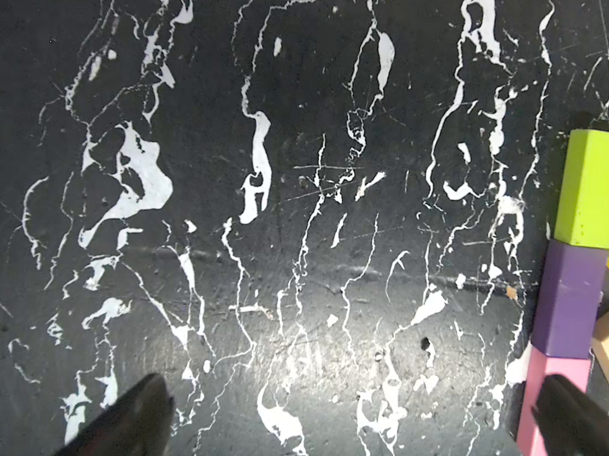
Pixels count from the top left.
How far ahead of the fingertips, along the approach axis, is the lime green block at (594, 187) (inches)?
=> 4.8 inches.
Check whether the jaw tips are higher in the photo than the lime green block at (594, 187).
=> No.
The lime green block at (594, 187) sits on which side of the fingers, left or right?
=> Right.
